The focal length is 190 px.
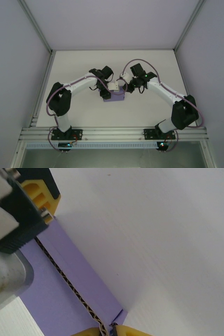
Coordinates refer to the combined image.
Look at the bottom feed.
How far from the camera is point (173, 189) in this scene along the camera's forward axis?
23.0cm

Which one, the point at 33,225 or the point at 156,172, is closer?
the point at 33,225

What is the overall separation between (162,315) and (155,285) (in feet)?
0.11

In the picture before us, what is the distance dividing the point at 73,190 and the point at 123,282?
13.3 cm

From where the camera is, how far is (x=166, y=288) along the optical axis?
20.8 centimetres

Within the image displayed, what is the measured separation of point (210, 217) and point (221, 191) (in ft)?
0.11

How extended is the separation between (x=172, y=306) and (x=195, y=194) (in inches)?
5.16

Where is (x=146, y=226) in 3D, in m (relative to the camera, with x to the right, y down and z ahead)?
(0.040, -0.030, 0.225)

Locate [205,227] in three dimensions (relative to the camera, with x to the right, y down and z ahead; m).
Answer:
(0.105, -0.028, 0.217)

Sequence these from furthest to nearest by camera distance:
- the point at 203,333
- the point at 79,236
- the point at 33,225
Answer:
the point at 79,236 → the point at 203,333 → the point at 33,225

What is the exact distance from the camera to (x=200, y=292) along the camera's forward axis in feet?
0.67

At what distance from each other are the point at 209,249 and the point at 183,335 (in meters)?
0.10

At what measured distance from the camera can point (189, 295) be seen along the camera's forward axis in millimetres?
204

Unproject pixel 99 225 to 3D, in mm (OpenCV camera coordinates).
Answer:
(-15, -31, 232)

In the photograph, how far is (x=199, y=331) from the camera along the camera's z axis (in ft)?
0.64

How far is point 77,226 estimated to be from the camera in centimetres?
23.5

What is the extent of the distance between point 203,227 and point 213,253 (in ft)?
0.10

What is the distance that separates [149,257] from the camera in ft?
0.71

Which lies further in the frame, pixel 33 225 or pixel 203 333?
pixel 203 333

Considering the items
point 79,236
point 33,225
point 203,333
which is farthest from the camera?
point 79,236

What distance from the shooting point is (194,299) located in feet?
0.66

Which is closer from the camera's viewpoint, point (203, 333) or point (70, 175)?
point (203, 333)

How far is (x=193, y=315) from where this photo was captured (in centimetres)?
20.0
